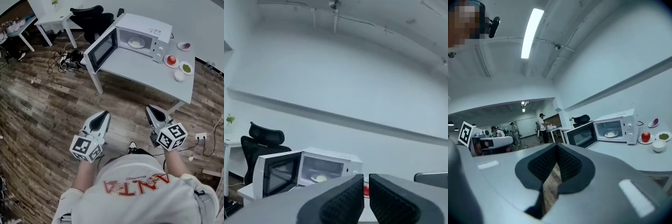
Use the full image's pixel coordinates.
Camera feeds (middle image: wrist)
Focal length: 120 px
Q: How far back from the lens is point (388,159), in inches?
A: ~71.9 in
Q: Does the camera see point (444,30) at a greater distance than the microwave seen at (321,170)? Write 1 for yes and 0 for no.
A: 1
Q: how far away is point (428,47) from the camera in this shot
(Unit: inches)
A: ~67.0 in
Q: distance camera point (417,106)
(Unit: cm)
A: ~189.7 cm
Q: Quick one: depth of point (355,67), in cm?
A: ~199.9 cm
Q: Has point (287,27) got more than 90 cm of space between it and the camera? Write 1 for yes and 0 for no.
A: 1
